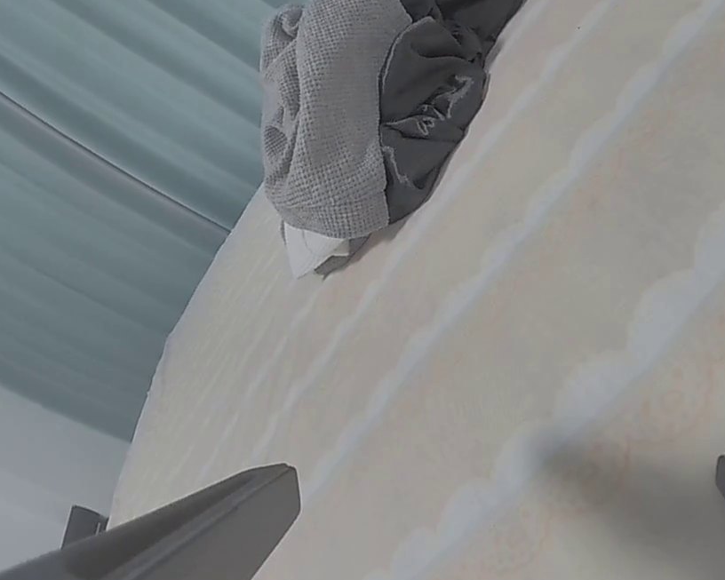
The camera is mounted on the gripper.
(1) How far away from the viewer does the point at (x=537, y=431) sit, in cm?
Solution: 12.4
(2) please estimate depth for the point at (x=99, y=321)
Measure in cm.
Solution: 207.8
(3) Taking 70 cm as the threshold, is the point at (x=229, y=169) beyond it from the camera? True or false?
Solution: true
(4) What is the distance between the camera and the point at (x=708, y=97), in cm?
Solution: 10.9
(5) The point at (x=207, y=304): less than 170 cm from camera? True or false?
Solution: true
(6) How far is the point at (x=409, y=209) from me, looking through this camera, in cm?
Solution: 26.9
